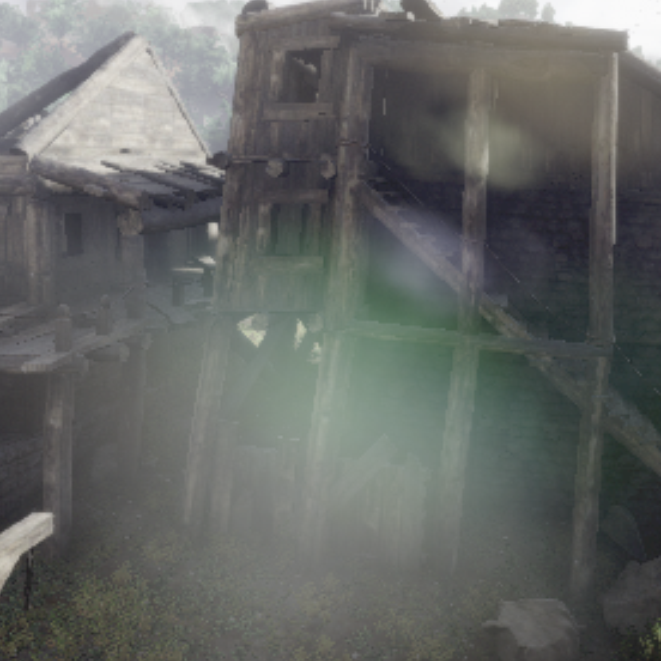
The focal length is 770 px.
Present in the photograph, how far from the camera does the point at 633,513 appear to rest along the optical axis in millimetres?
15195

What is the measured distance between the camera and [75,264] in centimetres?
1804

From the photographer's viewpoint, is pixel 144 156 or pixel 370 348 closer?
pixel 370 348

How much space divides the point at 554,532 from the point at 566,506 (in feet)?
2.27

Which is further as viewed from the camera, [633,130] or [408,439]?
[408,439]

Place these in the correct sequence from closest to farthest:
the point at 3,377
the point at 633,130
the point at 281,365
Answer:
the point at 633,130 < the point at 3,377 < the point at 281,365

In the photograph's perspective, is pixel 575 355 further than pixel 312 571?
No

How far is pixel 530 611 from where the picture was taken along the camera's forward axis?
1287 centimetres

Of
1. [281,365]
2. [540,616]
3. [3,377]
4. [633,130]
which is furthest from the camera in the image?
[281,365]

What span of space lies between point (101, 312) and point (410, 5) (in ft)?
26.2

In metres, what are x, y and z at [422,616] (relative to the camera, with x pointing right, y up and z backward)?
(1.63, -4.55, -13.41)

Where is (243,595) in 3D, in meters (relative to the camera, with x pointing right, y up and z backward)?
(-1.27, -4.19, -13.97)

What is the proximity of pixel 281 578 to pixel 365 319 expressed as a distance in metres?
4.70

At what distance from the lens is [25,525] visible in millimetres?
8247

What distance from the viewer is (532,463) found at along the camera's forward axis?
15.8 metres

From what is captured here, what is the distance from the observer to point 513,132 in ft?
48.9

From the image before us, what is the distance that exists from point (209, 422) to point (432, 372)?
440 cm

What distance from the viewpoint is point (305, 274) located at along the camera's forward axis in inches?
561

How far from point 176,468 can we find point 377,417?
4394 millimetres

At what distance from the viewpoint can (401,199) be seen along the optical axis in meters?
15.5

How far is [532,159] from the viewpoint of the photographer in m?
14.9

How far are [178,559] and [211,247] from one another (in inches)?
478

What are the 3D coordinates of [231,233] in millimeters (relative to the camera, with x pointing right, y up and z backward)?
(-1731, 1854, -14467)
